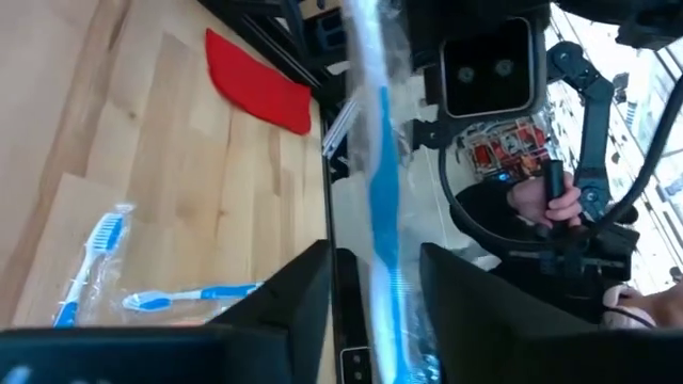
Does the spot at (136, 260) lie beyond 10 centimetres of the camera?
yes
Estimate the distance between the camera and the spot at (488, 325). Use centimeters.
6.6
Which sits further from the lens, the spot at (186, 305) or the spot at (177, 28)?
spot at (177, 28)
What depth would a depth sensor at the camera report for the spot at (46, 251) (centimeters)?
22.1
